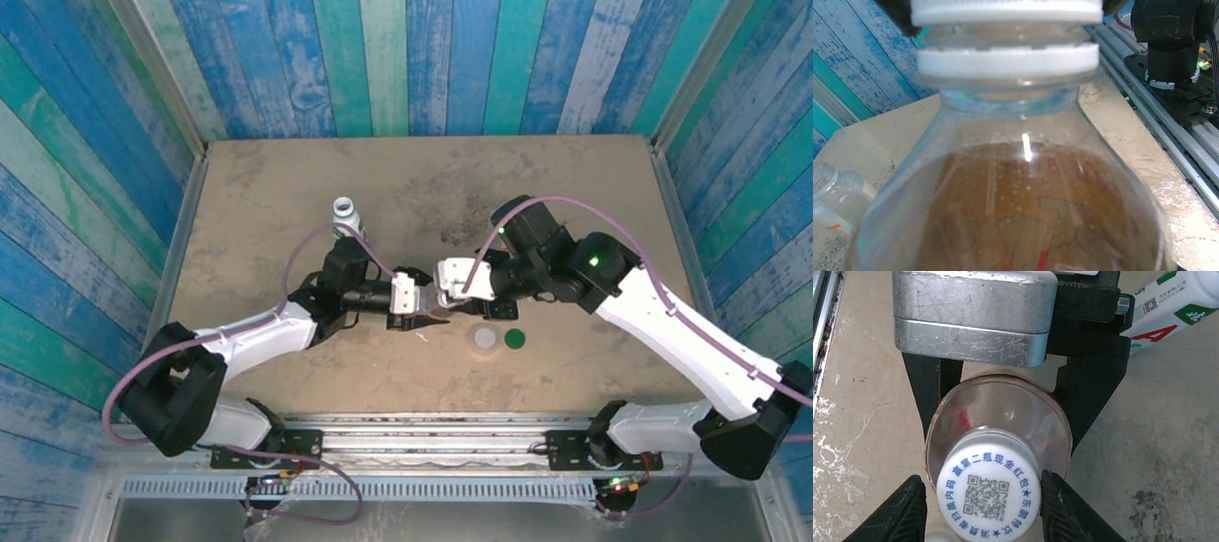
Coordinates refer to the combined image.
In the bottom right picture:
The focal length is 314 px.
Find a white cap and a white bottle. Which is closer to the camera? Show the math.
White cap: pixel (990, 495), depth ≈ 8.5 cm
White bottle: pixel (1177, 293), depth ≈ 28.1 cm
Compare the depths: 8.5 < 28.1
Answer: white cap
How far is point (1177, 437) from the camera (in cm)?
41.6
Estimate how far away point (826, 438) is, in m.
0.310
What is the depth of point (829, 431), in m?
0.312
